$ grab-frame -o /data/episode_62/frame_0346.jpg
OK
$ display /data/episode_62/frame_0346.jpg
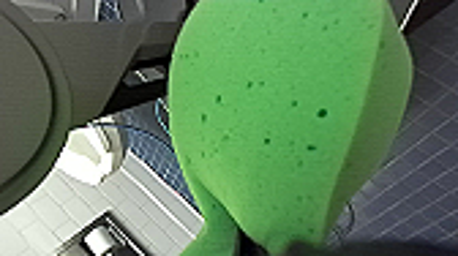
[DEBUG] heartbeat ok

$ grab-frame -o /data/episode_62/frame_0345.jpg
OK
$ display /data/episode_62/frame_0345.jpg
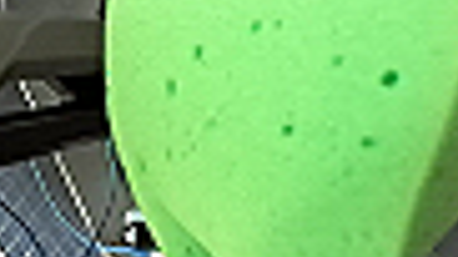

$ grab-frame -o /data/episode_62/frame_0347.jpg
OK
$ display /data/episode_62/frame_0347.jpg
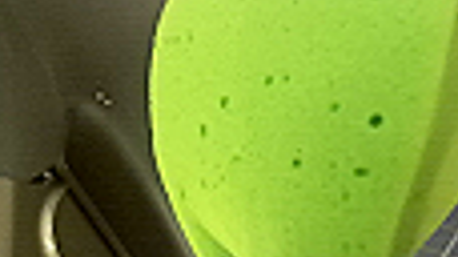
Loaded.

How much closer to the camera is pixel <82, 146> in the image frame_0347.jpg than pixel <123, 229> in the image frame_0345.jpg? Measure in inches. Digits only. 9.3
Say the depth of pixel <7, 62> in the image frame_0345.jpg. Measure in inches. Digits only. 7.3
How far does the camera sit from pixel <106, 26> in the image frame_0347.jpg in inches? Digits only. 12.1
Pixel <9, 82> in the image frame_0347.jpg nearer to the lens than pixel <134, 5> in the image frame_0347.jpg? Nope
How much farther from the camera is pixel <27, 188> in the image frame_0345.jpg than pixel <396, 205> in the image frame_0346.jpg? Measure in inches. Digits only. 12.4
